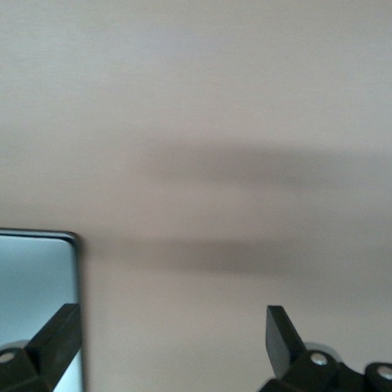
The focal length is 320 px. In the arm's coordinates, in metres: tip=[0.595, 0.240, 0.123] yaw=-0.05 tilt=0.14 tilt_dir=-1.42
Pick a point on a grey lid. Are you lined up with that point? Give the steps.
Grey lid: at (3, 303)
Where the gripper would land: (179, 227)
Offset right in the image ≈ -0.166 m
Offset up in the image ≈ -0.068 m
Image right, in the arm's axes = (cos(yaw), sin(yaw)) = (cos(-0.05), sin(-0.05)) = (0.999, -0.050)
Image up, in the arm's axes = (-sin(yaw), cos(yaw)) = (0.050, 0.999)
Move = offset right × image right + offset up × image up = -0.166 × (0.999, -0.050) + (-0.068) × (0.050, 0.999) = (-0.169, -0.060) m
Goal = tip + move = (0.595, 0.240) + (-0.169, -0.060) = (0.426, 0.180) m
Length of the move = √((-0.169)² + (-0.060)²) = 0.179 m
Lined up (within 0.02 m)? 0.179 ≥ 0.02, so no
